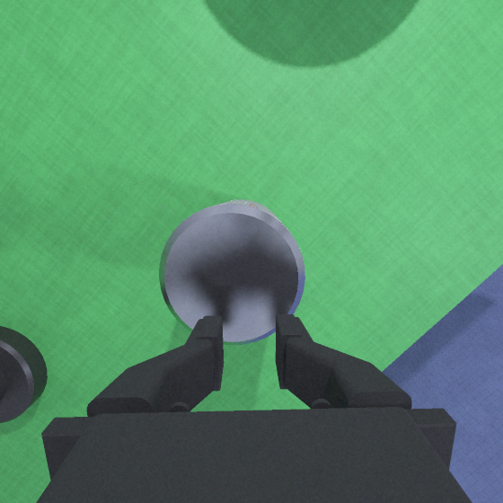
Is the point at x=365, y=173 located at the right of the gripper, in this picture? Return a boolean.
True
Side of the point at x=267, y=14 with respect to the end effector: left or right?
right
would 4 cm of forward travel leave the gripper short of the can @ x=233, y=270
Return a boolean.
False
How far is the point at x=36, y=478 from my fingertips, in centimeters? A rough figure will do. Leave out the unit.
34
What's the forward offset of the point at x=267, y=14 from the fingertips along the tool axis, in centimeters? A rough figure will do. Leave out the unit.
13
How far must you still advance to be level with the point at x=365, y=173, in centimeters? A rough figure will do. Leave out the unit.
13
